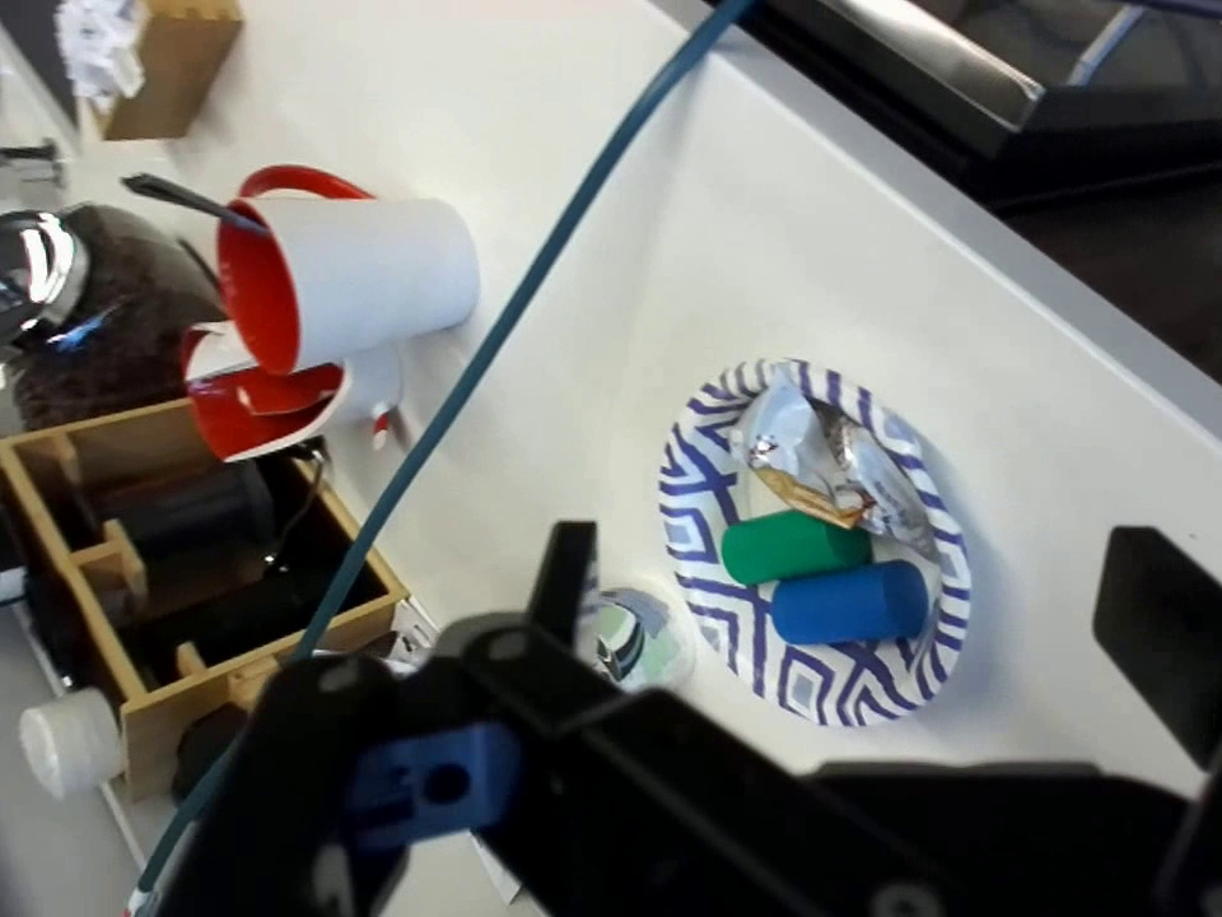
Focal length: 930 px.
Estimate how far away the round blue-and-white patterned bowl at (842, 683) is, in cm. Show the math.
True span ≈ 14.9 cm
Opposite edges: (734, 367), (891, 719)
Span in pixels = √((891 − 734)² + (719 − 367)²) = 385 px
Depth = focal length × true span ÷ span in pixels = 930 × 14.9 ÷ 385 = 36.0 cm
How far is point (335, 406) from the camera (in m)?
0.60
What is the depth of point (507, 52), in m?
0.46
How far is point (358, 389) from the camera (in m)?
0.60
